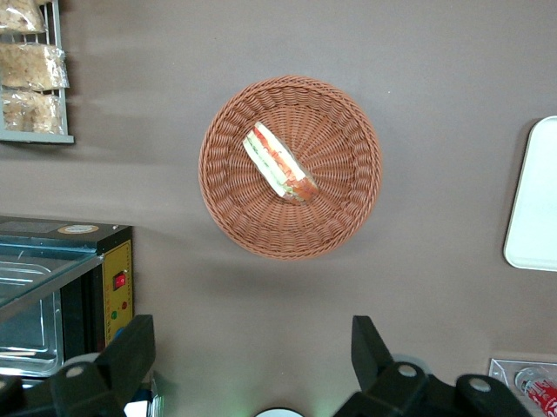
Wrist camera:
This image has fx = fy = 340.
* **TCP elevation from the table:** 17.7 inches.
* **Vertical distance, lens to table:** 23.6 inches.
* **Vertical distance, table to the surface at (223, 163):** 0.8 inches.
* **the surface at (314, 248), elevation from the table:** 1.8 inches.
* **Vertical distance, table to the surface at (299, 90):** 1.7 inches.
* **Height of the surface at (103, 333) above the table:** 4.6 inches.
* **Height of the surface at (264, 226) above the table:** 0.7 inches.
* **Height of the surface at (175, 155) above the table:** 0.0 inches.
